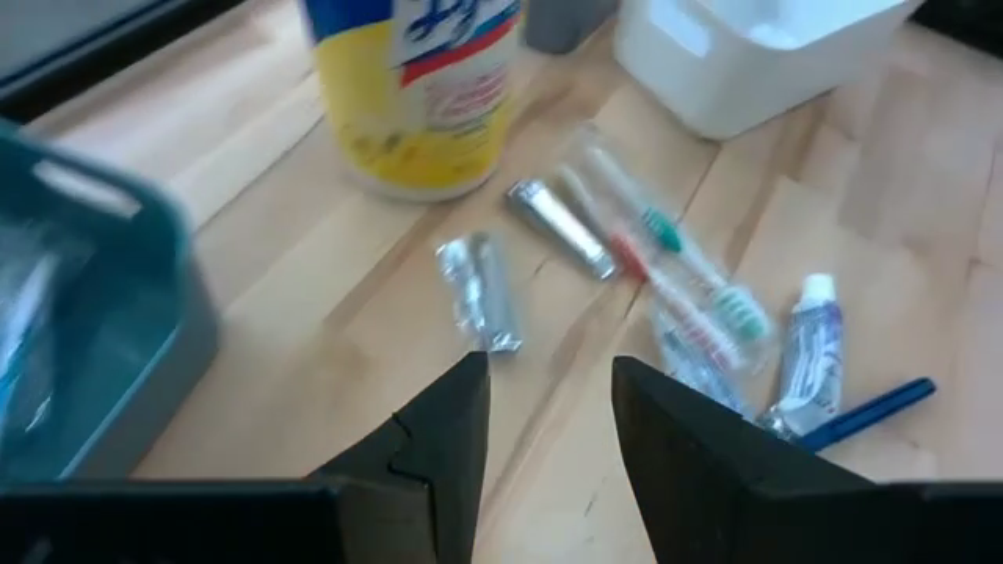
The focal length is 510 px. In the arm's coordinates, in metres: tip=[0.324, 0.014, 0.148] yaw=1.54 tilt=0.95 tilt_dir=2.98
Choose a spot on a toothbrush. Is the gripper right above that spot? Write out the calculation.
Toothbrush: at (740, 312)
Going straight down, the gripper lands at: (472, 504)
Gap right in the image ~ 0.143 m
Gap up in the image ~ 0.099 m
Image right, in the arm's axes = (cos(yaw), sin(yaw)) = (cos(1.54), sin(1.54)) = (0.031, 1.000)
Image up, in the arm's axes = (-sin(yaw), cos(yaw)) = (-1.000, 0.031)
Move = gap right * image right + gap up * image up = 0.143 * (0.031, 1.000) + 0.099 * (-1.000, 0.031) = (-0.095, 0.146) m
New position = tip + move = (0.324, 0.014) + (-0.095, 0.146) = (0.229, 0.160) m
Length of the move = sqrt((-0.095)**2 + 0.146**2) = 0.174 m
Lined up (within 0.02 m)? 0.174 >= 0.02, so no
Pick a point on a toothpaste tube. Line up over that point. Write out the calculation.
Toothpaste tube: at (806, 408)
Going straight down, the gripper lands at: (472, 504)
Gap right in the image ~ 0.167 m
Gap up in the image ~ 0.046 m
Image right, in the arm's axes = (cos(yaw), sin(yaw)) = (cos(1.54), sin(1.54)) = (0.031, 1.000)
Image up, in the arm's axes = (-sin(yaw), cos(yaw)) = (-1.000, 0.031)
Move = gap right * image right + gap up * image up = 0.167 * (0.031, 1.000) + 0.046 * (-1.000, 0.031) = (-0.041, 0.168) m
New position = tip + move = (0.324, 0.014) + (-0.041, 0.168) = (0.283, 0.182) m
Length of the move = sqrt((-0.041)**2 + 0.168**2) = 0.173 m
Lined up before moving (within 0.02 m)? 0.173 >= 0.02, so no
